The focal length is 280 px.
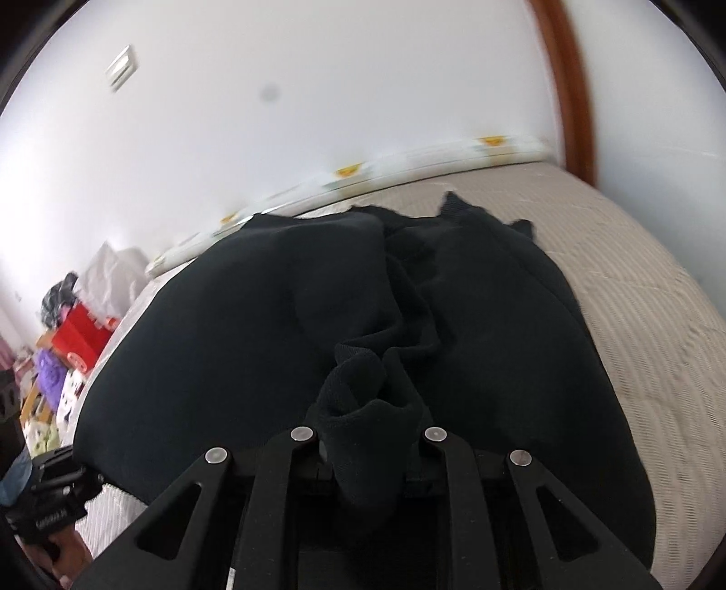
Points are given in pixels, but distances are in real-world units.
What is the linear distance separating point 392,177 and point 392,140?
5.8 cm

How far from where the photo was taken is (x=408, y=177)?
39.3 cm

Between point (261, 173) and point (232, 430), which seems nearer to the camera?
point (232, 430)

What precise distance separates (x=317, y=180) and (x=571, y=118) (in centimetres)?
44.1

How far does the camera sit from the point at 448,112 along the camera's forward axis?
1.090 feet

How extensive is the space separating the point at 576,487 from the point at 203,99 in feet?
1.998

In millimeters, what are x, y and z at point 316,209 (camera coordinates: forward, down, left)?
(412, -147, 83)

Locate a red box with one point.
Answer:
(77, 335)

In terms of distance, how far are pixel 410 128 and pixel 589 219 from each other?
0.910 feet

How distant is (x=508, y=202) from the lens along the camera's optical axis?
0.306 meters

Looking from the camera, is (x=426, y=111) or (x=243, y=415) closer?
(x=243, y=415)

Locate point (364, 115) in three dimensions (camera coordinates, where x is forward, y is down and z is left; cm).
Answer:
(34.9, -28.1, 0.9)

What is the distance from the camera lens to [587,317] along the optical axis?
0.166 metres

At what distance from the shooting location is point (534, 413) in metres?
0.109

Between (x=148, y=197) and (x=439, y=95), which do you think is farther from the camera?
(x=148, y=197)

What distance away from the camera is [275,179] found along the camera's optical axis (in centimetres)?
42.1

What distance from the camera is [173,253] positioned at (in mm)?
502

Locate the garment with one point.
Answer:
[227, 317]

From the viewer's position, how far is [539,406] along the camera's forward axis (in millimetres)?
111
